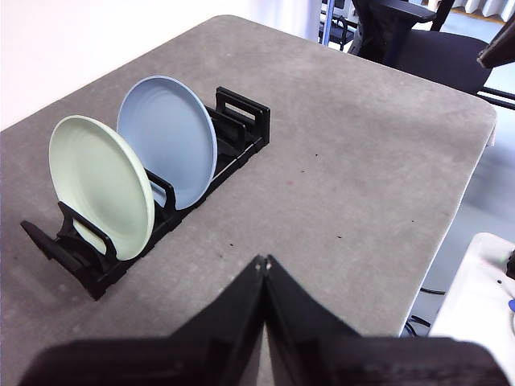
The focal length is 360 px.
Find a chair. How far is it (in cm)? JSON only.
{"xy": [426, 48], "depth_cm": 154.7}
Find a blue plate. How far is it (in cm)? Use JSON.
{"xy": [170, 141], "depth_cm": 56.6}
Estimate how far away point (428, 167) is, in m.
0.66
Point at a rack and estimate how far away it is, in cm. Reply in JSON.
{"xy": [89, 260], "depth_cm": 49.7}
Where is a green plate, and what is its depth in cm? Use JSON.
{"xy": [100, 185], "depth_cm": 51.2}
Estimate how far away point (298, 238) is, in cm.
55.2
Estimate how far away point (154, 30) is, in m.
0.91
